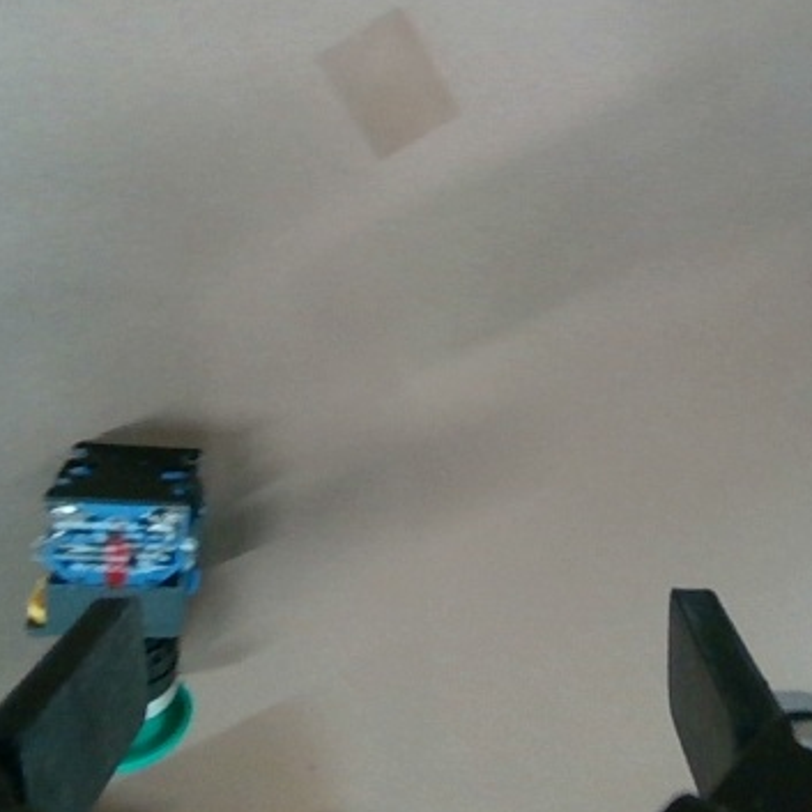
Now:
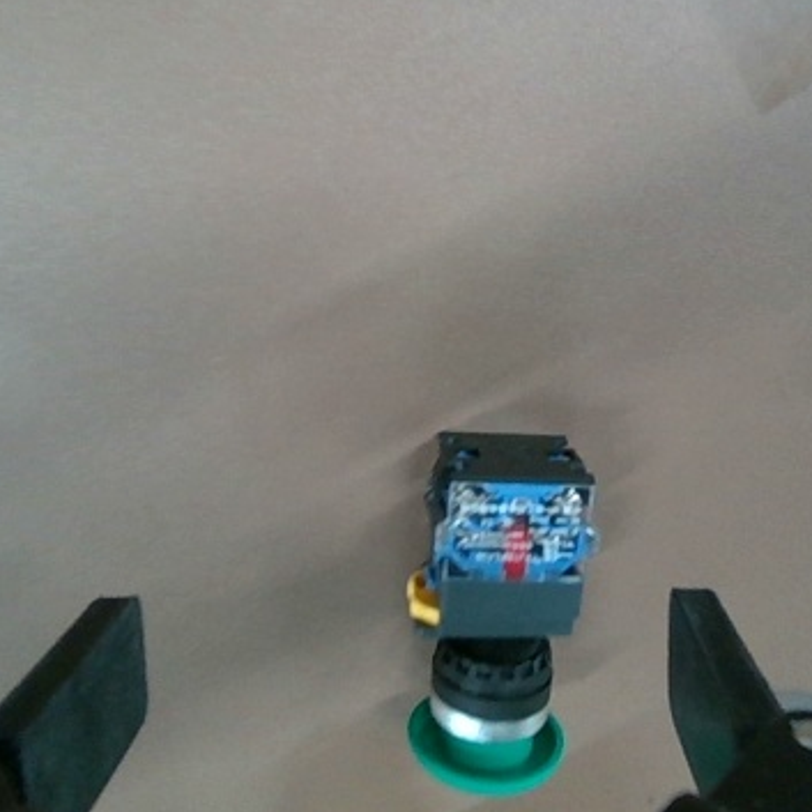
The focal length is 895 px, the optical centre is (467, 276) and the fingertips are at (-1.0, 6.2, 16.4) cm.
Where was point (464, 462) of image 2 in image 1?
[75, 479]
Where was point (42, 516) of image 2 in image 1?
out of view
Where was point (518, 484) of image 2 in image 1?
[114, 504]
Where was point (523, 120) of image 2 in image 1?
[131, 168]
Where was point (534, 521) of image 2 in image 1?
[129, 537]
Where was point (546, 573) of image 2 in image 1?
[145, 583]
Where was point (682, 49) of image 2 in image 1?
[290, 102]
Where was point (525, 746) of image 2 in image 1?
[153, 725]
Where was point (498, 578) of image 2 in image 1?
[99, 586]
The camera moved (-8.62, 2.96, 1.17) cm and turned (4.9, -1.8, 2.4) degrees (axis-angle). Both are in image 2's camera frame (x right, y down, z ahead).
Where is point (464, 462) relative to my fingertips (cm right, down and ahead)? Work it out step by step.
In image 1: (75, 479)
Lens distortion: small
Without the rotation = (75, 479) rotated by (-4.9, 1.8, -2.4) degrees = (110, 574)
Disparity in x = 110 − 464 = -354 px
Pixels from centre = 110 − 467 = -357 px
Depth = (focal length × move right − pixels from centre × move ahead) / disparity = (895 × (-8.62) − (-357) × 1.17) / (-354) = (-7714.9 − (-417.69)) / (-354) = -7297.21 / (-354) = 20.6 cm
Right of the camera = (x − centre x) × depth / focal length = (464 − 467) × 20.6 / 895 = -0.1 cm
Down from the camera = (y − centre y) × depth / focal length = (462 − 276) × 20.6 / 895 = 4.3 cm
From the fingertips = (right, down, depth) − fingertips = (-0.1, 4.3, 20.6) − (-1.0, 6.2, 16.4) = (0.9, -1.9, 4.2) cm
Between the fingers? no
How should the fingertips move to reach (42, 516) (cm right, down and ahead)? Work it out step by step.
In image 1: out of view, so can't triangulate
Depth ≈ 21.0 cm
Right of the camera = (x − centre x) × depth / focal length = (42 − 467) × 21.0 / 895 = -10.0 cm
Down from the camera = (y − centre y) × depth / focal length = (516 − 276) × 21.0 / 895 = 5.6 cm
From the fingertips = (right, down, depth) − fingertips = (-10.0, 5.6, 21.0) − (-1.0, 6.2, 16.4) = (-9.0, -0.6, 4.6) cm
Between the fingers? no
